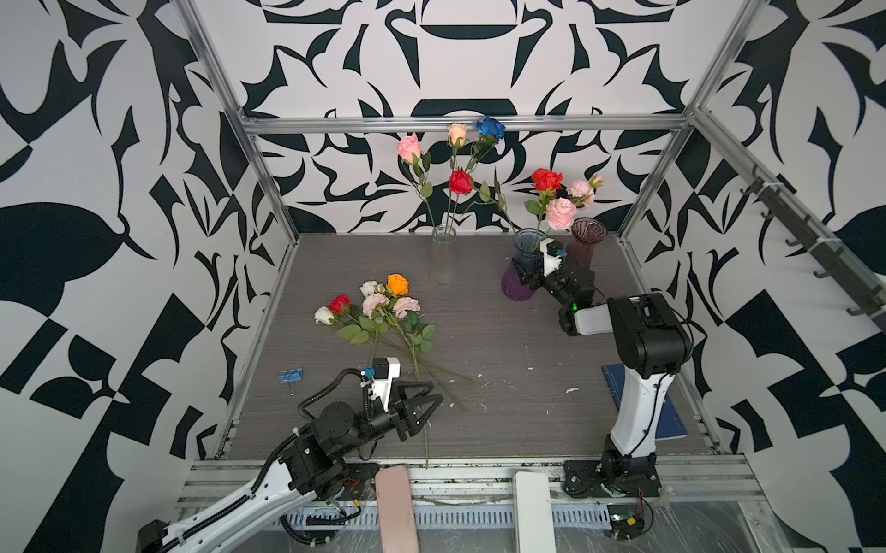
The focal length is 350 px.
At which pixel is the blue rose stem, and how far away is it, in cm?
(489, 129), 86.6 cm
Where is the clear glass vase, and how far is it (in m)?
(443, 255), 1.039 m
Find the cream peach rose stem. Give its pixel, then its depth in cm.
(457, 132), 87.2 cm
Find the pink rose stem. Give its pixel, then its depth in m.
(408, 149), 0.794 m
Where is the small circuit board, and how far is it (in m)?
(627, 521), 0.713 m
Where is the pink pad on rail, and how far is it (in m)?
(399, 530), 0.679 m
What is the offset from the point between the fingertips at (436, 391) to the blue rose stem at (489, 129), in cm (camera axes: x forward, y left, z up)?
16.7, -12.9, 59.0
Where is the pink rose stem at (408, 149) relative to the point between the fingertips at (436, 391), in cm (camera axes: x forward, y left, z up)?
9.5, 6.5, 51.7
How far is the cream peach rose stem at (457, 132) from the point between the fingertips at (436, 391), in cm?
61.3
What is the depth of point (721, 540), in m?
0.685
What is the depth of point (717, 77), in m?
0.859
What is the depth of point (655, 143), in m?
1.029
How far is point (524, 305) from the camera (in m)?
1.055
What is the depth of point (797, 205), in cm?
65.9
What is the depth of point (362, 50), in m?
0.835
